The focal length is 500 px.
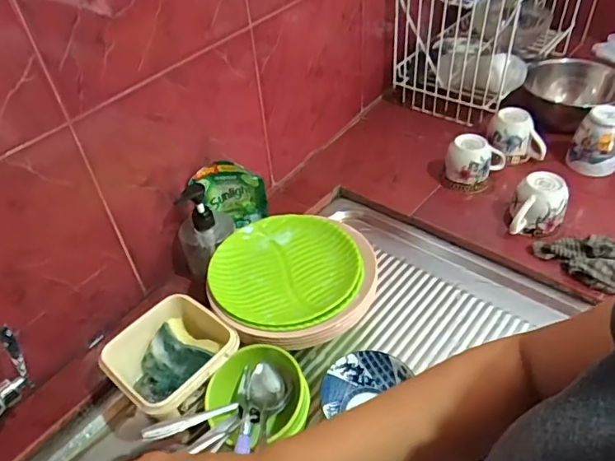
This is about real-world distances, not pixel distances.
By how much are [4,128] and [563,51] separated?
3.600 feet

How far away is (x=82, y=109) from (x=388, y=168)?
51.6 centimetres

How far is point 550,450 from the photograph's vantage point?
22.1 centimetres

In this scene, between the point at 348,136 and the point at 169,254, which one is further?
the point at 348,136

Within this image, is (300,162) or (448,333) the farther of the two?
(300,162)

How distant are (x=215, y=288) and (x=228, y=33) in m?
0.337

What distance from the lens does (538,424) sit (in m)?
0.245

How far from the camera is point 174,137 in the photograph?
0.658 m

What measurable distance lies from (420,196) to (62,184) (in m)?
0.553

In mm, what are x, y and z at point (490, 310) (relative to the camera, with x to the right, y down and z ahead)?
(255, 112, 698)

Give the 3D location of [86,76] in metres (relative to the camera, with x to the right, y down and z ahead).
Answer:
(-0.236, -0.164, 0.535)

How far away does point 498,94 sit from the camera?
0.905 m

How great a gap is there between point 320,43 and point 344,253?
49.9 centimetres

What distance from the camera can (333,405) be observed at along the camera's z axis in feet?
1.880

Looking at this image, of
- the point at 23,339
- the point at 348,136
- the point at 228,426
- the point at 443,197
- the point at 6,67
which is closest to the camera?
the point at 6,67

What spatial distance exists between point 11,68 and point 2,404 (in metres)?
0.324

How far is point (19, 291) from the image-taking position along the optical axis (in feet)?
1.848

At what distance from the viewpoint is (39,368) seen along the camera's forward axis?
0.620 m

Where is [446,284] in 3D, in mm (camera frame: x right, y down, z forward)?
(206, 80, 742)

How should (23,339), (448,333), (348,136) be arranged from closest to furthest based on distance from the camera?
(23,339) < (448,333) < (348,136)

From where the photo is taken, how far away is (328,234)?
697mm

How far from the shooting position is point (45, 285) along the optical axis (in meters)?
0.589

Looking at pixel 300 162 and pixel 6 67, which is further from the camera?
pixel 300 162
